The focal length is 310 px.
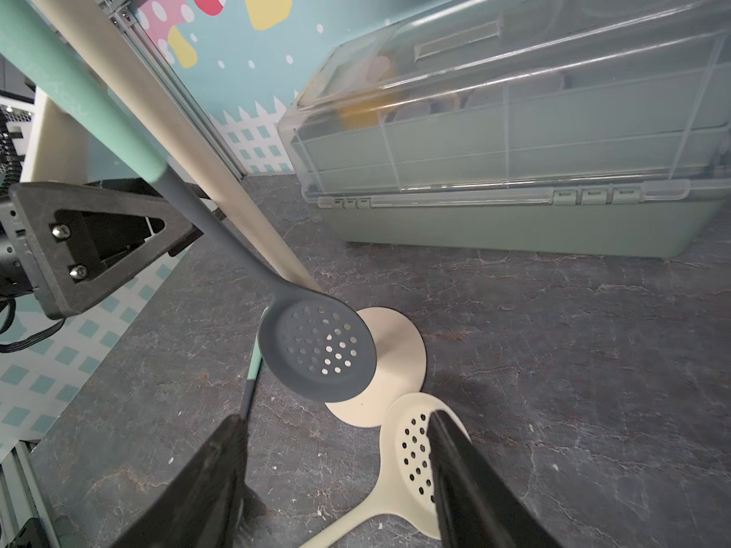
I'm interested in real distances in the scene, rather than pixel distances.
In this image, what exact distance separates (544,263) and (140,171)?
0.406 metres

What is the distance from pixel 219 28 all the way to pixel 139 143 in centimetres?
60.5

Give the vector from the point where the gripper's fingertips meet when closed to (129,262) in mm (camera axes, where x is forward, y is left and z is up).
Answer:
(68, 127, 54)

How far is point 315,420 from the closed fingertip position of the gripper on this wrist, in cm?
30.6

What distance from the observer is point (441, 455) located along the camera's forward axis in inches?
3.51

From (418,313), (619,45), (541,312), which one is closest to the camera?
(619,45)

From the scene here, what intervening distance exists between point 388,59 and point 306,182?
17.4 centimetres

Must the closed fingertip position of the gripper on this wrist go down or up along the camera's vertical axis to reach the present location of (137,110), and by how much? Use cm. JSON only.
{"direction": "up", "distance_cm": 12.3}

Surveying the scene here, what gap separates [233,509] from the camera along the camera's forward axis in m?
0.084

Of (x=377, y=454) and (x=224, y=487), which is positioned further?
(x=377, y=454)

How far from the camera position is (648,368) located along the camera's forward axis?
11.83 inches

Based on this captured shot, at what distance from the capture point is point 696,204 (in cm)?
27.3

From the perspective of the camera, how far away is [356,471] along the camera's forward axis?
1.073ft

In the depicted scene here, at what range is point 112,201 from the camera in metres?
0.156

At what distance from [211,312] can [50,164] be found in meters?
0.424

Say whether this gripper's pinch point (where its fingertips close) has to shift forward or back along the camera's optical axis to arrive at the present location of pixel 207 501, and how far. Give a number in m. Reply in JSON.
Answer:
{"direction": "back", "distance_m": 0.028}

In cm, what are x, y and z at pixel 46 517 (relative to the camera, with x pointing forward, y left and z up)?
(42.5, 48.2, -34.4)

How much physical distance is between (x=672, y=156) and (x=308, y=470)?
42.7cm

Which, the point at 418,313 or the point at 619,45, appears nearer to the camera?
the point at 619,45

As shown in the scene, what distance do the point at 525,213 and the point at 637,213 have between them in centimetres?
8.6

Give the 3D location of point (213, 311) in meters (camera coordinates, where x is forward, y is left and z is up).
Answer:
(0.553, 0.290, -0.065)

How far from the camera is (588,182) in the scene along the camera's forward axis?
11.43 inches

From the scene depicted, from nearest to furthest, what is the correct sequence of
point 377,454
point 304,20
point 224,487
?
point 224,487 → point 377,454 → point 304,20

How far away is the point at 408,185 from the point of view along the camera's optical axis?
14.74 inches

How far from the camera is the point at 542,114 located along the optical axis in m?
0.272

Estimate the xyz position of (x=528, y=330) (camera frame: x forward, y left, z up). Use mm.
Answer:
(352, -172, -56)

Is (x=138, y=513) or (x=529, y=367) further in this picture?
(x=138, y=513)
